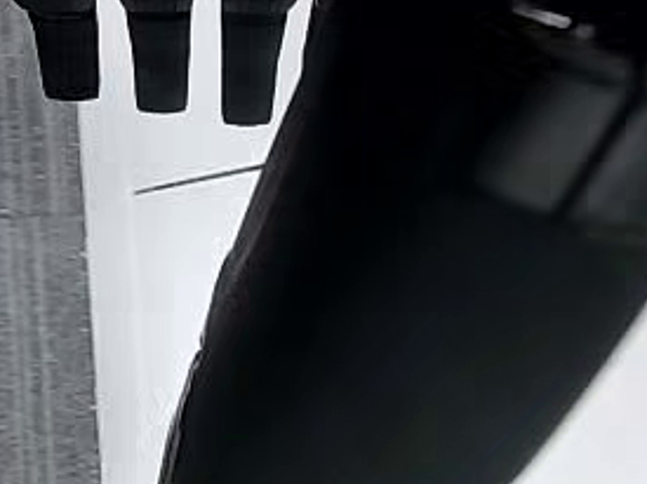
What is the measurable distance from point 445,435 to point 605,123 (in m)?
0.03

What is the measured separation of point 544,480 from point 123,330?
15.56 inches

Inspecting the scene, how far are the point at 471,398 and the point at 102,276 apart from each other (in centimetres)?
62.5

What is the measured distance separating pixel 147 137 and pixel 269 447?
0.53 metres

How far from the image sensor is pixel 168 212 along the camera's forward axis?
547mm

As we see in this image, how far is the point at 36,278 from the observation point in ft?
2.07

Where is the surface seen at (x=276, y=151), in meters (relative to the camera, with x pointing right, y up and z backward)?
(-0.004, 0.007, -0.055)

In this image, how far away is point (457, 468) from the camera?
6.4 centimetres

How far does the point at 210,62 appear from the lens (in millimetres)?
481

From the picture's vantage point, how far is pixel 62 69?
15.3cm

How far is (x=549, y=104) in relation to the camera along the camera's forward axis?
0.145ft

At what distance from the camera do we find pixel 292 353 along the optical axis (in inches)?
2.25

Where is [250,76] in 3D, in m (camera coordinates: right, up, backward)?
(-0.015, 0.036, -0.147)

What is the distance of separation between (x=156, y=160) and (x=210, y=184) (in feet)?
0.26

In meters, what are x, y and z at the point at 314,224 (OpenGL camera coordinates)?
(-0.001, 0.001, -0.052)

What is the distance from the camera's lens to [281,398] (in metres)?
0.06

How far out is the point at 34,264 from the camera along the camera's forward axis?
629 mm
